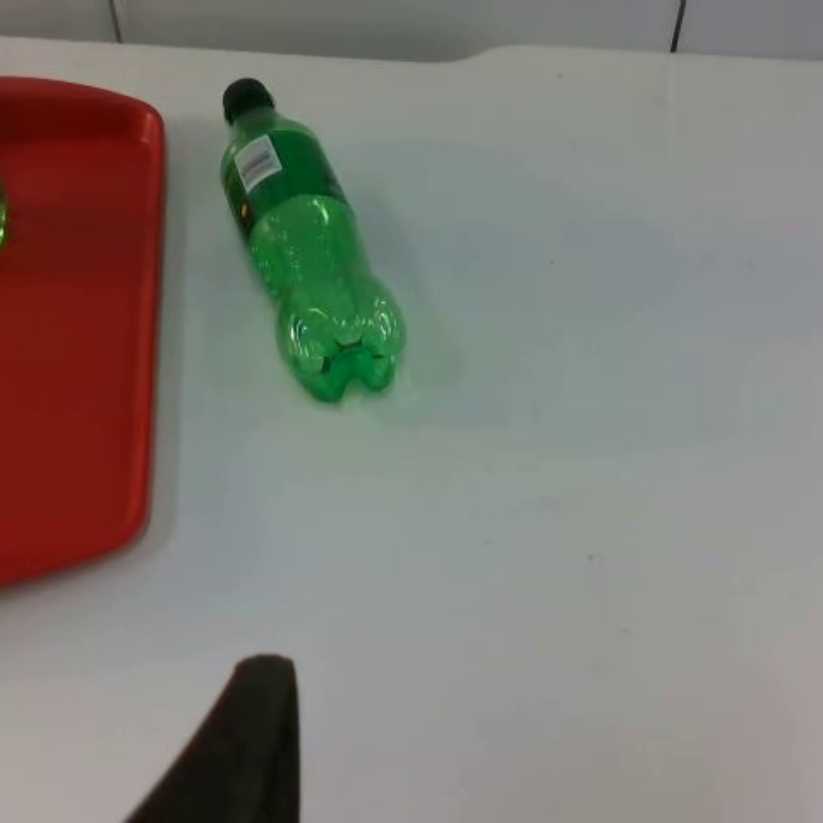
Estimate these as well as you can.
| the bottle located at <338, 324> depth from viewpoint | 48.5 centimeters. |
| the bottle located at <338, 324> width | 5.6 centimeters. |
